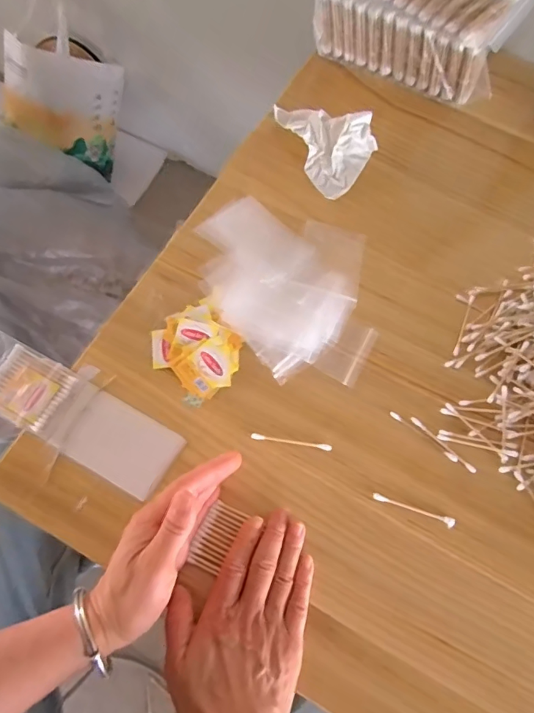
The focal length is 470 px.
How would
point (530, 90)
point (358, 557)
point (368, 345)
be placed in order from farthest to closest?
point (530, 90) > point (368, 345) > point (358, 557)

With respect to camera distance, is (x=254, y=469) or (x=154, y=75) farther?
(x=154, y=75)

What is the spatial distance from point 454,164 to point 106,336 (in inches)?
18.85

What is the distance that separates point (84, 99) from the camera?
1.21 metres

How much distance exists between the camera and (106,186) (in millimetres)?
1225

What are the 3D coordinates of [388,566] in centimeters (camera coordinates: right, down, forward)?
(10.7, 18.5, 41.3)

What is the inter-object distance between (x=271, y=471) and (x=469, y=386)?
0.22 m

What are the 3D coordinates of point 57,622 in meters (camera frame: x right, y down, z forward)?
(-0.140, 0.177, 0.312)

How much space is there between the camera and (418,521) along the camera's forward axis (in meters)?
0.43

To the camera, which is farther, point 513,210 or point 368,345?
point 513,210

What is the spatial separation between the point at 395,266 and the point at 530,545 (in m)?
0.31

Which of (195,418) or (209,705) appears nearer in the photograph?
(209,705)

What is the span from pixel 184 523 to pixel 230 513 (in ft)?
0.31

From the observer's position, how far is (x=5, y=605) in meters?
0.42

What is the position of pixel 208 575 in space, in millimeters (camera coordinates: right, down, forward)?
(-50, 185, 398)

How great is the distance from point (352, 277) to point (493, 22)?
0.32 metres

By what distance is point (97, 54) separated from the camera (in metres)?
1.19

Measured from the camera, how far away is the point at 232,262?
49.4 centimetres

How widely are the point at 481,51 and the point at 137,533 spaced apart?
2.092 feet

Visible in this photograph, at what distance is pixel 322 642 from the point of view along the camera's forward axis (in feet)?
1.30

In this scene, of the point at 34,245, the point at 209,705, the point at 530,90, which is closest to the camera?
the point at 209,705

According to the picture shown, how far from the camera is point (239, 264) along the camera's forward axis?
49.1cm

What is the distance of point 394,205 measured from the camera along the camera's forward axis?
1.872 feet
